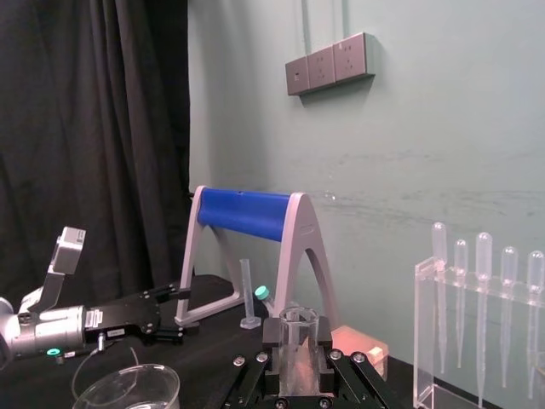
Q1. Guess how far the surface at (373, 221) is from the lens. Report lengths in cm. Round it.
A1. 83 cm

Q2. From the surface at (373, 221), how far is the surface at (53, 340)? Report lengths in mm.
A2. 680 mm

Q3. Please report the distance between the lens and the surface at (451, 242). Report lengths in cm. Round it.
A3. 69 cm

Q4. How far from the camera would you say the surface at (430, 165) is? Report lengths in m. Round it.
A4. 0.70 m

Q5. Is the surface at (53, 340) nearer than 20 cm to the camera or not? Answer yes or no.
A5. No

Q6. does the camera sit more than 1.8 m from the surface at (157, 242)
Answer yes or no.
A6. No

